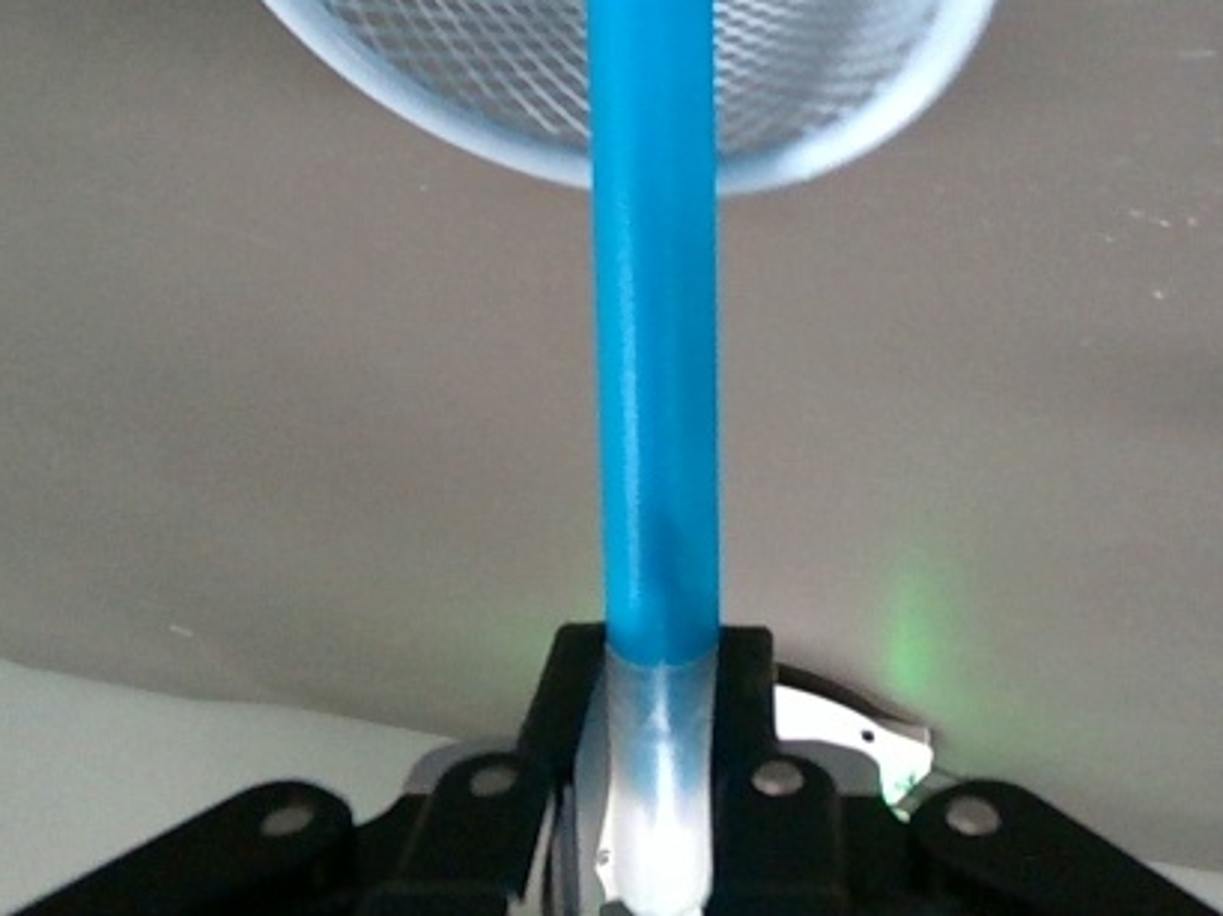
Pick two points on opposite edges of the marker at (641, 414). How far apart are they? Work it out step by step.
Physical span ≈ 1.4 cm
Edge pixels: (597, 415), (716, 413)
Apparent span = √((716 − 597)² + (415 − 413)²) = 119 px
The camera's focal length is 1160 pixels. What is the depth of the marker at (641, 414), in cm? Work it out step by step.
Depth = focal length × physical span ÷ apparent span = 1160 × 1.4 ÷ 119 = 13.6 cm
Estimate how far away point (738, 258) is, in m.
0.325
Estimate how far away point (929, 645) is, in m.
0.523
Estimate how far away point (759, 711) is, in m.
0.135
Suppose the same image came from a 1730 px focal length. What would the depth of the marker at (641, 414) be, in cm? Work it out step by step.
Depth = focal length × physical span ÷ apparent span = 1730 × 1.4 ÷ 119 = 20.4 cm
